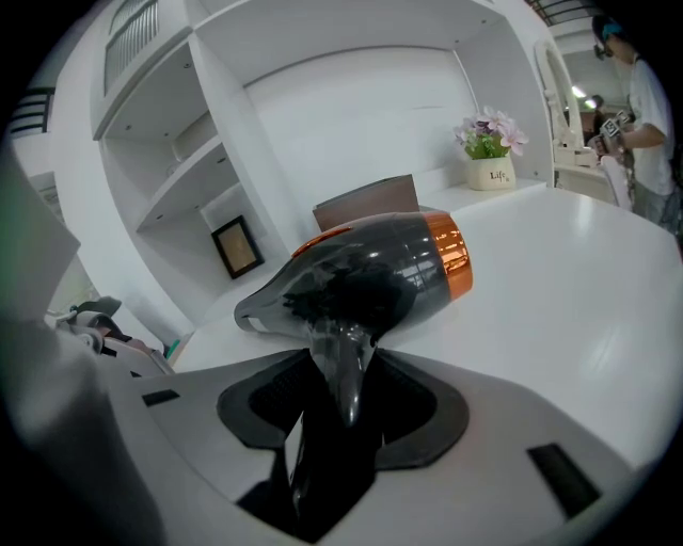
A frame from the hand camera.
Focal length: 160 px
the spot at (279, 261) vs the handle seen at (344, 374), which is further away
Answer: spot at (279, 261)
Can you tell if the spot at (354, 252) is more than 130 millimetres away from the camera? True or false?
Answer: False
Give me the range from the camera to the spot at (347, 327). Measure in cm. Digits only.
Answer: 9
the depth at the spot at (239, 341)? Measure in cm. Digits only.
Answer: 19
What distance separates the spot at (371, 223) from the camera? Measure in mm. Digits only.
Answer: 101
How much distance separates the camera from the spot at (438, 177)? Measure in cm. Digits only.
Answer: 40
